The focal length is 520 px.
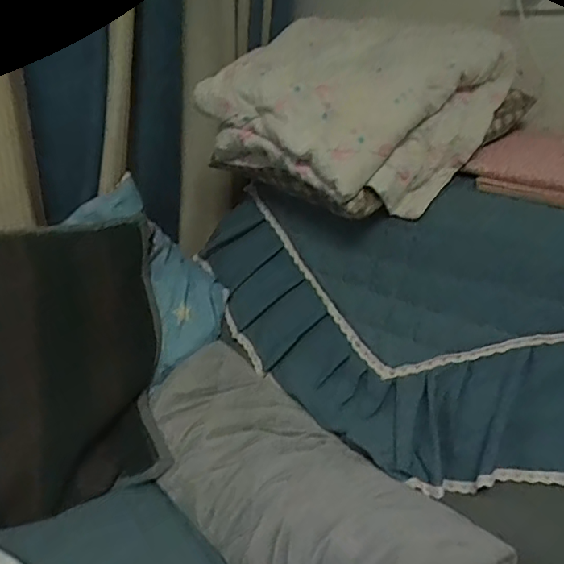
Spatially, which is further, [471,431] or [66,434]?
[66,434]

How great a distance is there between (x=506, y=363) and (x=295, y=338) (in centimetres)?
31.2

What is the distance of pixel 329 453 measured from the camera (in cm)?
69.8

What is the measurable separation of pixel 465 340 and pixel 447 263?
0.333ft

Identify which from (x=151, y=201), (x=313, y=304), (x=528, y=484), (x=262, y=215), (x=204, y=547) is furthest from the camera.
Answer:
(x=151, y=201)

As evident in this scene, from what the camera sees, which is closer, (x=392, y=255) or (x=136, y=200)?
(x=392, y=255)

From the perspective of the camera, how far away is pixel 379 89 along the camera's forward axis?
2.330 ft

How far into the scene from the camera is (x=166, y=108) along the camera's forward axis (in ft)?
3.184

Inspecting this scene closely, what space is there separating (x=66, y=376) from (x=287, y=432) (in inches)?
12.69

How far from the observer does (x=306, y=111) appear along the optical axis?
2.344 ft

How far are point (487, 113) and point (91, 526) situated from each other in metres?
0.786

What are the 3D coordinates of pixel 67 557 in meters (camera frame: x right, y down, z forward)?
(-0.267, 0.343, 0.649)

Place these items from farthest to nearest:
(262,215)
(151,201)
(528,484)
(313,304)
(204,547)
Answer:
1. (151,201)
2. (262,215)
3. (313,304)
4. (204,547)
5. (528,484)

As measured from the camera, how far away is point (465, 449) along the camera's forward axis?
0.619 metres

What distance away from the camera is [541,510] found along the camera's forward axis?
0.585m

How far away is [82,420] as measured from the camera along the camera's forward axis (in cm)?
74.3

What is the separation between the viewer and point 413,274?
2.318ft

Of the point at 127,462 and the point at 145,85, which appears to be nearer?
the point at 127,462

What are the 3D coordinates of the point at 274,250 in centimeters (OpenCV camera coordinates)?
(-1.3, -5.1, 86.2)

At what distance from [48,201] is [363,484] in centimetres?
69.5

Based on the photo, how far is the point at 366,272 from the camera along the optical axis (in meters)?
0.751

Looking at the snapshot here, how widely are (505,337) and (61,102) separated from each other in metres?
0.741

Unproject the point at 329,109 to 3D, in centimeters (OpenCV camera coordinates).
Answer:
(6.3, -23.2, 70.4)
